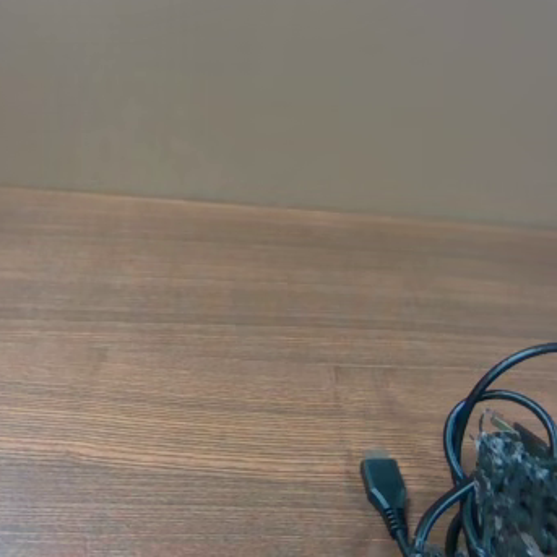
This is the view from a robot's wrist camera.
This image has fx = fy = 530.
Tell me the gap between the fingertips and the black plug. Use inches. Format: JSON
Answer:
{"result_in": 8.8}
